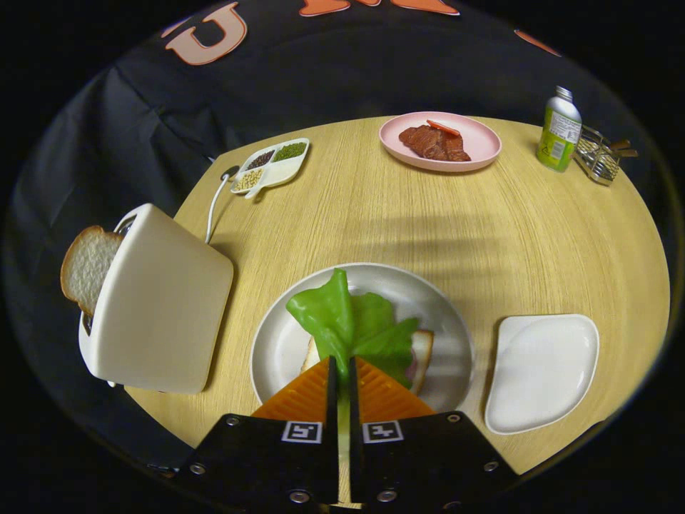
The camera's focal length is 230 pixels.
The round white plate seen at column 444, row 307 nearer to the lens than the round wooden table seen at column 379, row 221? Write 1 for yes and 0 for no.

1

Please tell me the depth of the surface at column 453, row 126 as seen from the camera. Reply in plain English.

I'd estimate 13 inches.

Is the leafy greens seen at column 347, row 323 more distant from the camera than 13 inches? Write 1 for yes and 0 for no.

0

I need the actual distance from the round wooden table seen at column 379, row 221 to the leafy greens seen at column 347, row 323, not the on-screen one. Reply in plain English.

Just about 6 inches.

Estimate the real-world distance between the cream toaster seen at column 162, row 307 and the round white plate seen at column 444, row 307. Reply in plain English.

Roughly 10 inches.

